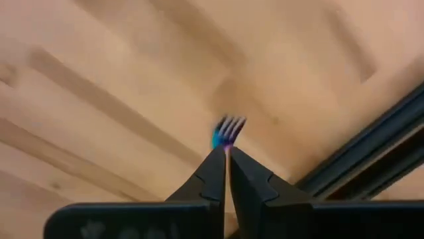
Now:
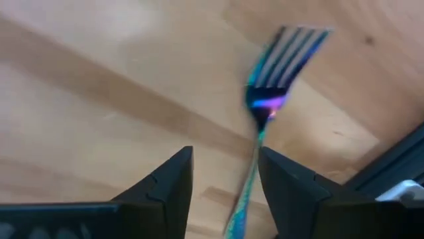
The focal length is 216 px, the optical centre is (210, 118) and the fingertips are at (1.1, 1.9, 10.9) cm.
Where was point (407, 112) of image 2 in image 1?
[303, 157]
